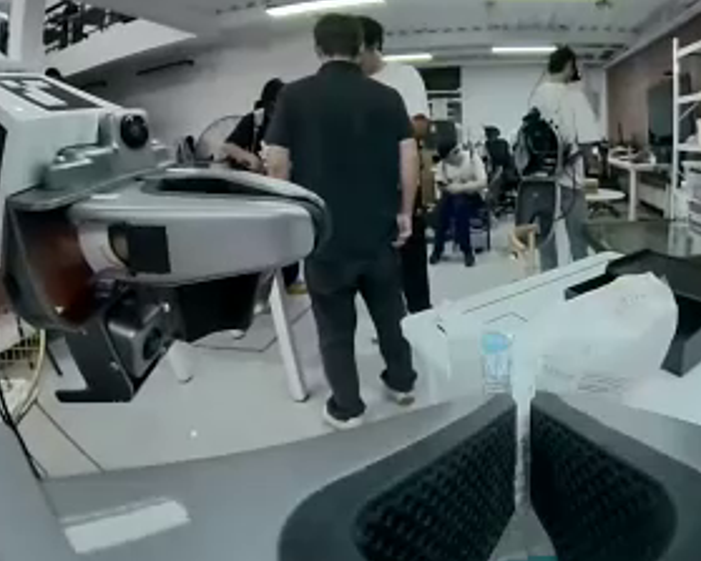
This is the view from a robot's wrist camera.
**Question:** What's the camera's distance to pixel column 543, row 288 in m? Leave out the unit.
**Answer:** 0.72

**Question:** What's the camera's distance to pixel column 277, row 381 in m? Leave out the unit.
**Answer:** 2.11

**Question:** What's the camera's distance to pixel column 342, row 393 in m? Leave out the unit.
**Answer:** 1.58

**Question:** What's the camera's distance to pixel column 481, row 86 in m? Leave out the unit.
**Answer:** 4.75

